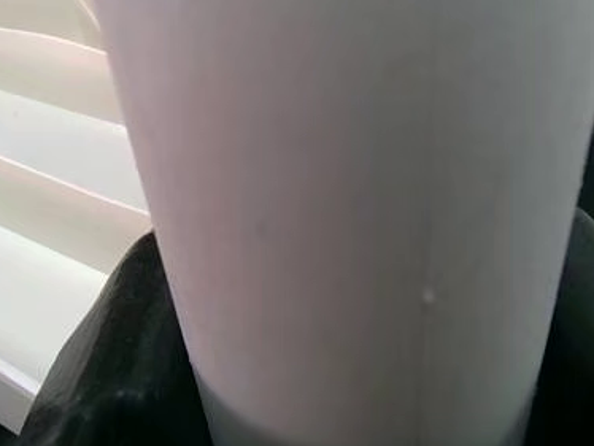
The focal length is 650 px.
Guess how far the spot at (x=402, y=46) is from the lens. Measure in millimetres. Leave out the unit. 46
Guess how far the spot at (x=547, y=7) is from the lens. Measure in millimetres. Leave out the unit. 48
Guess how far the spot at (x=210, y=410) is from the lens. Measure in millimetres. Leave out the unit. 64
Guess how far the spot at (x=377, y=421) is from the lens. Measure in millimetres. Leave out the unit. 56
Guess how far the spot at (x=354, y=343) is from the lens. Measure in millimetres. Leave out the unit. 53
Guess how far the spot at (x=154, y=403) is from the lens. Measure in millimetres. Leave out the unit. 57
